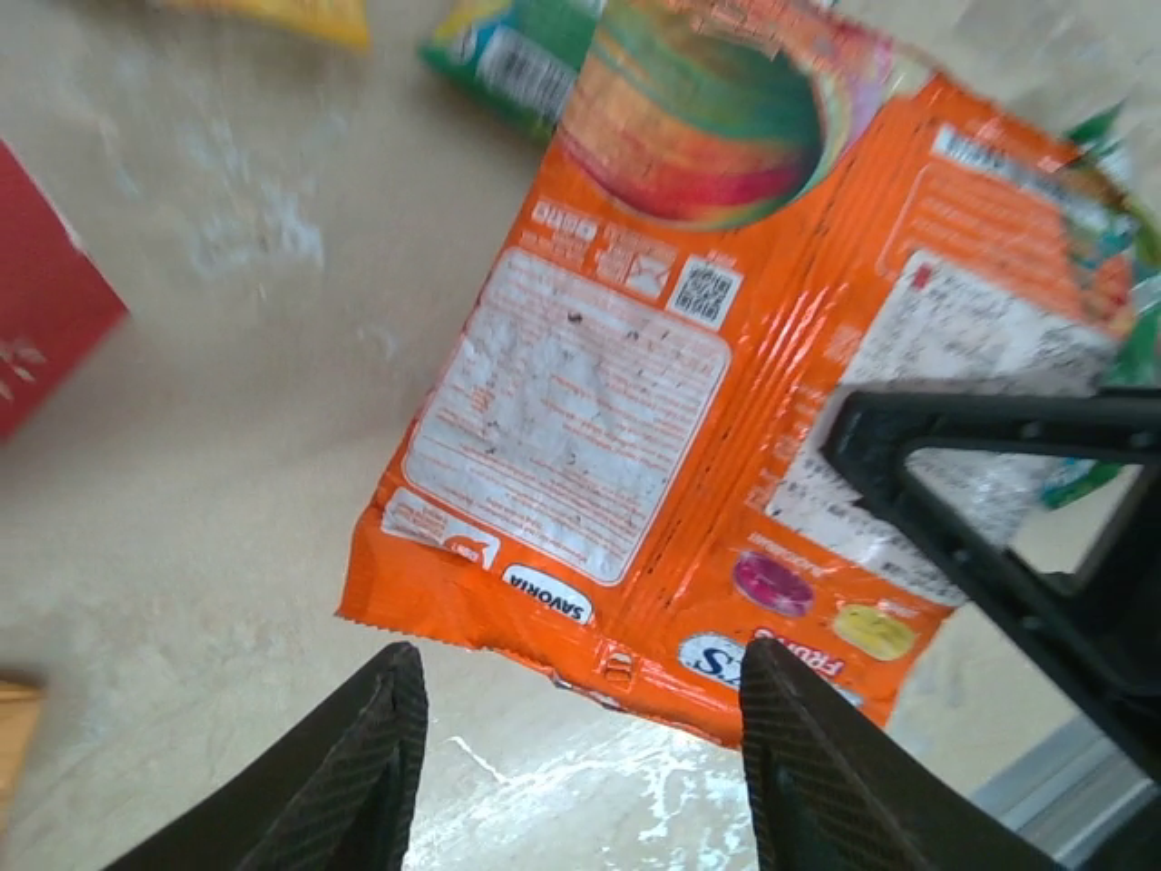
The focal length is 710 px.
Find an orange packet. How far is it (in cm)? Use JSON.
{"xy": [606, 507], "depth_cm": 15.3}
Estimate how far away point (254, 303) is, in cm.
23.0
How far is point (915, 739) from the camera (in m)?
0.29
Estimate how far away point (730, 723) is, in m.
0.16
